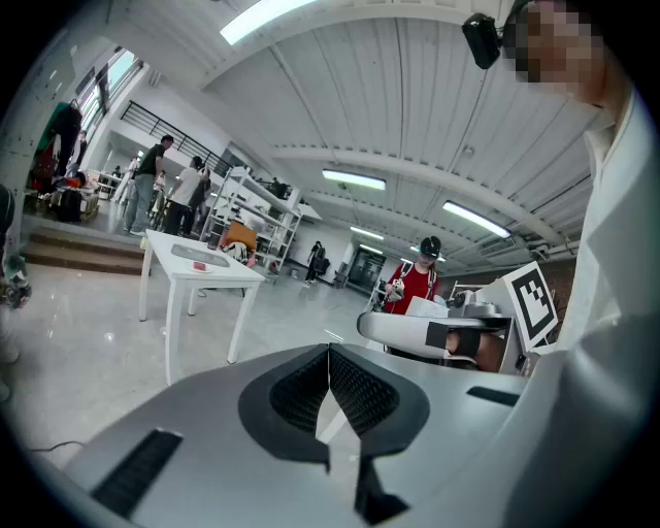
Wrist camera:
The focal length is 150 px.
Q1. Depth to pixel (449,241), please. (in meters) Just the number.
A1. 3.734

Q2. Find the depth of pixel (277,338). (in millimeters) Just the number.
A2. 1635

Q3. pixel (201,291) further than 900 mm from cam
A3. yes

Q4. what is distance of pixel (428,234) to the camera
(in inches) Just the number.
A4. 156.8

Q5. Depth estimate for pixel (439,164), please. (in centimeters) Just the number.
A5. 168.5

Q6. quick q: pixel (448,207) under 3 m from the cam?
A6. yes

